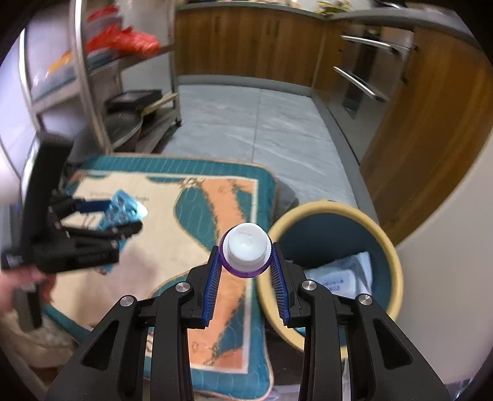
1. Suppose someone exchanges the positions of the pack and the white cap near (246, 250); where would the white cap near (246, 250) sit relative to the pack in the photo, left or right?
A: left B: right
A
2. To bring the white cap near (246, 250) toward the pack, should the gripper drag it rightward in the image?
A: no B: yes
A
3. Which half of the photo could be discarded by mistake without losing the part of the trash bin near (391, 256), left or right?
A: right B: left
B
4. Which wording, farther from or closer to, turns 'the white cap near (246, 250) is ___ the lens than the pack' into an incorrect statement?
A: farther from B: closer to
A
5. Compared with the white cap near (246, 250), does the pack need the focus ring turned more toward minimum focus?
A: no B: yes
A
